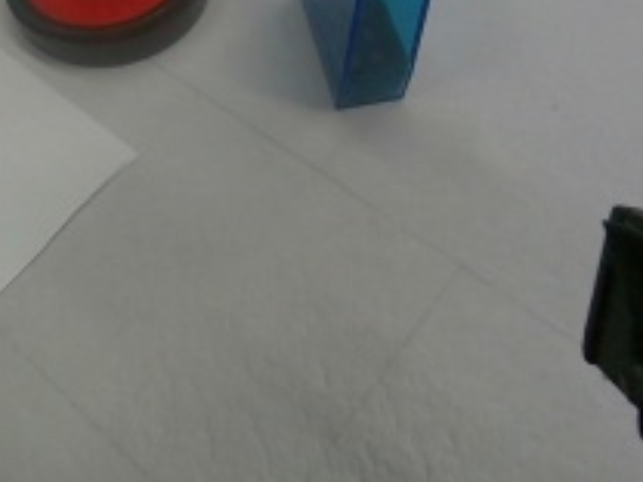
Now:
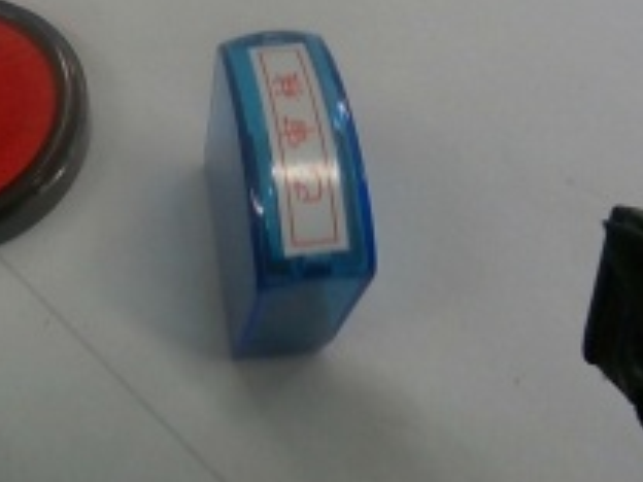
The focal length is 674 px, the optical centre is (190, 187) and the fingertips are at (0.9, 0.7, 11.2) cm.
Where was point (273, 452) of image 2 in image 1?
[374, 163]
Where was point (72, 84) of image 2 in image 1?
out of view
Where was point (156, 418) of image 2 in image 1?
[284, 150]
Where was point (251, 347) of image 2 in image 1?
[349, 98]
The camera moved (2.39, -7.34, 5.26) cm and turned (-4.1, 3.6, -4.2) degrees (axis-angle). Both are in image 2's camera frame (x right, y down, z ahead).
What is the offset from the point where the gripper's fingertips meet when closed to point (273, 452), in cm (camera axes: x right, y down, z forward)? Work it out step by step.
Match in image 1: (374, 163)
Lens distortion: small
Without the rotation = (374, 163) rotated by (4.1, -3.6, 4.2) degrees = (333, 127)
Parallax in y = 127 - 452 = -325 px
Pixels from centre = 127 - 187 = -60 px
Depth = (focal length * move down - pixels from centre * move ahead) / parallax = (674 * (-7.34) - (-60) * 5.26) / (-325) = (-4947.16 - (-315.6)) / (-325) = -4631.56 / (-325) = 14.3 cm
Right of the camera = (x - centre x) * depth / focal length = (273 - 190) * 14.3 / 674 = 1.8 cm
Down from the camera = (y - centre y) * depth / focal length = (452 - 187) * 14.3 / 674 = 5.6 cm
From the fingertips = (right, down, depth) - fingertips = (1.8, 5.6, 14.3) - (0.9, 0.7, 11.2) = (0.9, 4.9, 3.1) cm
Is that point where the fingertips would close? no
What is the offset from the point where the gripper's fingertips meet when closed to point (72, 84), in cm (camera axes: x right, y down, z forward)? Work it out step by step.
Match in image 1: out of view, so can't triangulate
Depth by eye: about 16.4 cm
Right of the camera = (x - centre x) * depth / focal length = (72 - 190) * 16.4 / 674 = -2.9 cm
Down from the camera = (y - centre y) * depth / focal length = (84 - 187) * 16.4 / 674 = -2.5 cm
From the fingertips = (right, down, depth) - fingertips = (-2.9, -2.5, 16.4) - (0.9, 0.7, 11.2) = (-3.8, -3.2, 5.2) cm
Is that point where the fingertips would close? no
